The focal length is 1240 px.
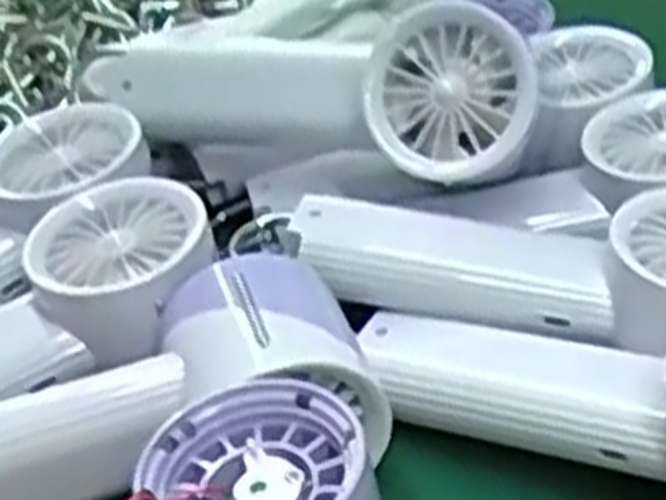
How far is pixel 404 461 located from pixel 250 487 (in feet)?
0.219

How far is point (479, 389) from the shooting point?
39.5cm

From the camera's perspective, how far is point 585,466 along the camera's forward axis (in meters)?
0.386

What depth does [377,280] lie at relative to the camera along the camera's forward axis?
1.434 feet

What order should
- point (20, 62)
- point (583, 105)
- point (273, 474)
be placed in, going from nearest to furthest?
point (273, 474) → point (583, 105) → point (20, 62)

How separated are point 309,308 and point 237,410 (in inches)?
2.27

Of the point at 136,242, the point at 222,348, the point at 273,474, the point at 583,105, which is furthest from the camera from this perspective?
the point at 583,105

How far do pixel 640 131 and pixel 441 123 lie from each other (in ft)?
0.262

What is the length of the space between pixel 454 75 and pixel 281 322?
0.385ft

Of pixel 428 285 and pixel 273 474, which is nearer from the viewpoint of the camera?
pixel 273 474

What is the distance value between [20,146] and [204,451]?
185 millimetres

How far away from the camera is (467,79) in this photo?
0.438m

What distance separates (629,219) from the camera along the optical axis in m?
0.417

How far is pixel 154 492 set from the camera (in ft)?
1.098

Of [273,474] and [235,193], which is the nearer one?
[273,474]

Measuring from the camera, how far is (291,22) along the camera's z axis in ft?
1.804

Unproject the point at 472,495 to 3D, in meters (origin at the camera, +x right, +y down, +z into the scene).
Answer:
(0.044, 0.077, 0.385)

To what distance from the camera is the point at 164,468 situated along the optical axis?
0.342 meters

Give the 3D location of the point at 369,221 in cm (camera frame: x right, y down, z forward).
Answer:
(1.3, -1.0, 45.0)

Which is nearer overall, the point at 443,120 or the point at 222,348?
the point at 222,348

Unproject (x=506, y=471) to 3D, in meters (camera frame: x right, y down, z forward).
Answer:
(0.055, 0.070, 0.389)

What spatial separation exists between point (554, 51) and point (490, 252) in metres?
0.105
